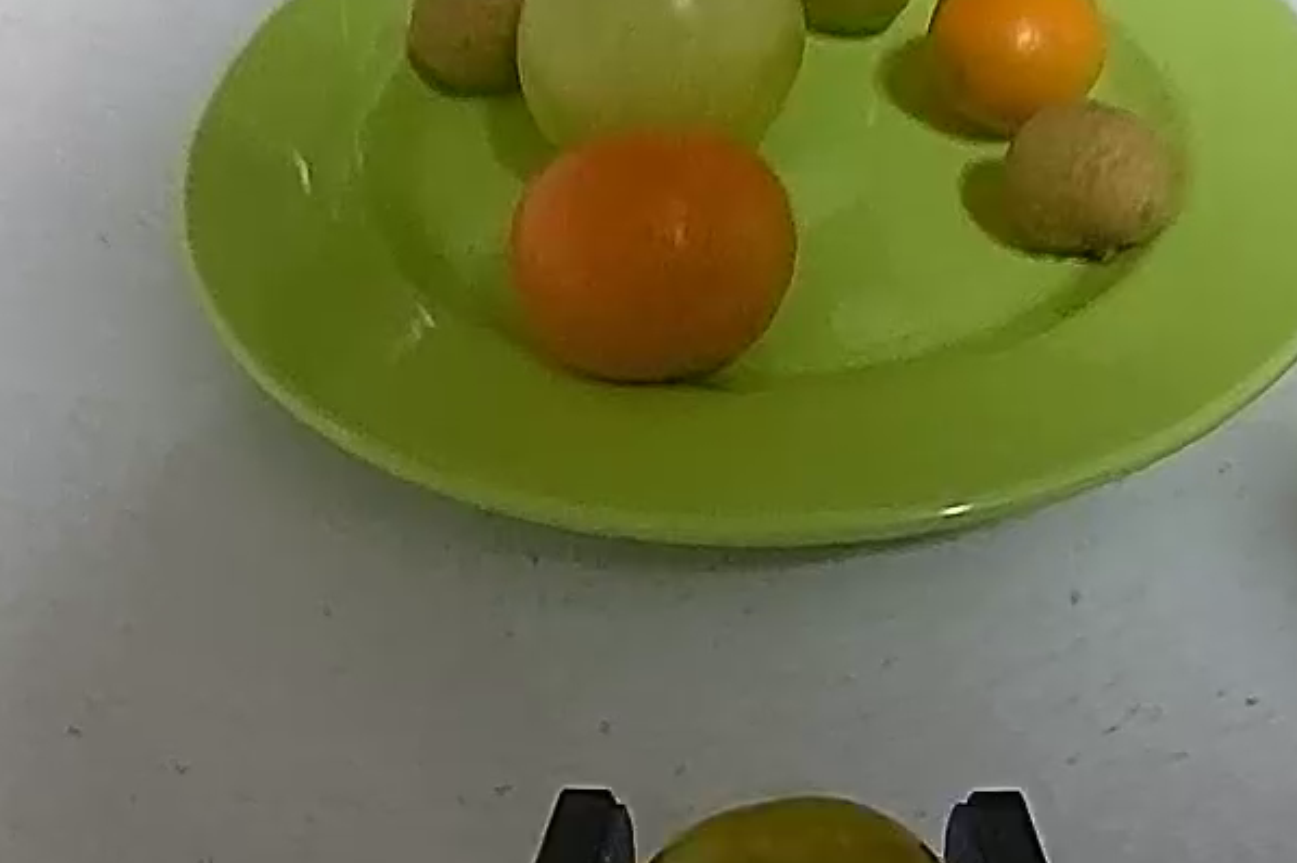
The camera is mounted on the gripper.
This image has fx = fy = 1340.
Could you tell me whether the orange at pixel (651,246) would fit into a gap 10 cm wide? Write 1 for yes and 0 for no. Answer: 1
Tell me how far into the scene the green plate sits, measured from the camera. No need to be exact. Answer: about 20 cm
